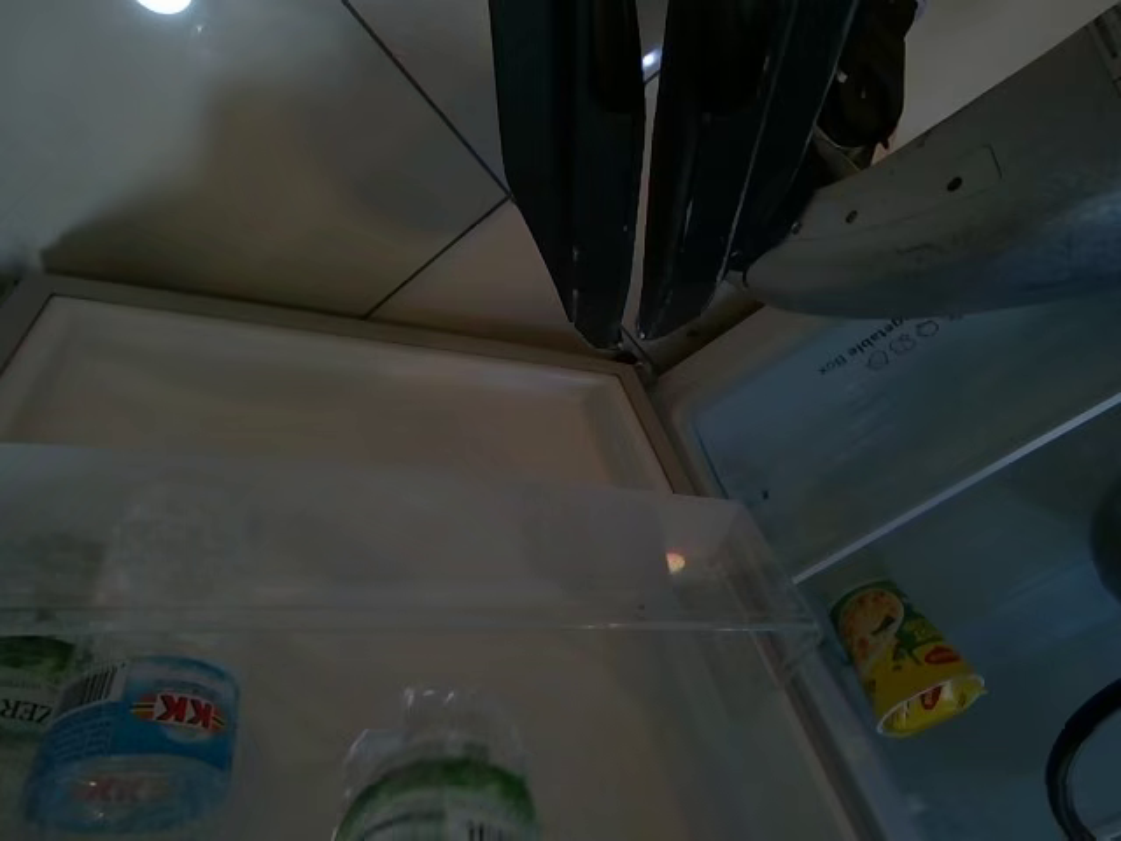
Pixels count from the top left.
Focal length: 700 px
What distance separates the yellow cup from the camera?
20.0 in.
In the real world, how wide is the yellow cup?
2.7 in.
